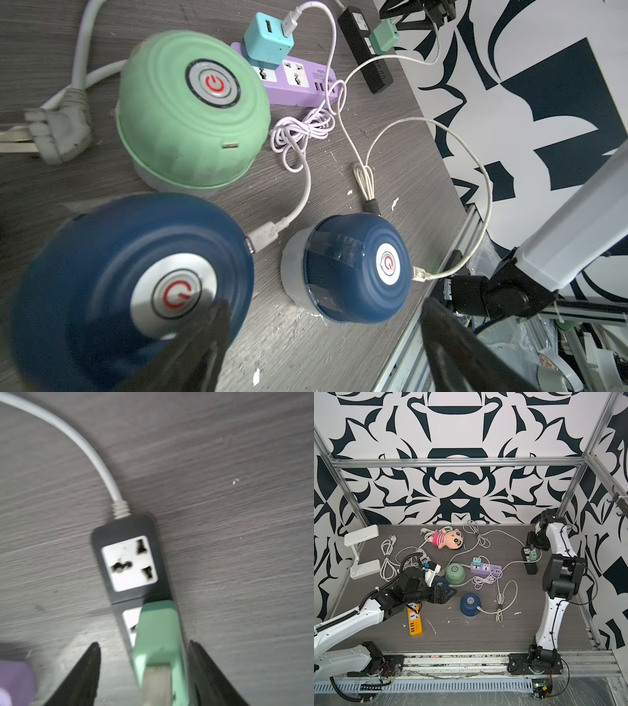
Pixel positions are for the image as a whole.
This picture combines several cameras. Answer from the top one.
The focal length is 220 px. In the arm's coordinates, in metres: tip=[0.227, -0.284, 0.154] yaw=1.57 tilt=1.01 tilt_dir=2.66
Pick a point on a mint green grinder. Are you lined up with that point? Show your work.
Mint green grinder: at (176, 135)
Going straight down, the gripper lands at: (227, 297)
Offset right in the image ≈ -0.066 m
Offset up in the image ≈ 0.078 m
Image right, in the arm's axes = (cos(yaw), sin(yaw)) = (cos(1.57), sin(1.57)) = (0.001, 1.000)
Image up, in the arm's axes = (-sin(yaw), cos(yaw)) = (-1.000, 0.001)
Move = offset right × image right + offset up × image up = -0.066 × (0.001, 1.000) + 0.078 × (-1.000, 0.001) = (-0.078, -0.066) m
Goal = tip + move = (0.227, -0.284) + (-0.078, -0.066) = (0.149, -0.350) m
Length of the move = √((-0.078)² + (-0.066)²) = 0.102 m
Lined up (within 0.02 m)? 0.102 ≥ 0.02, so no
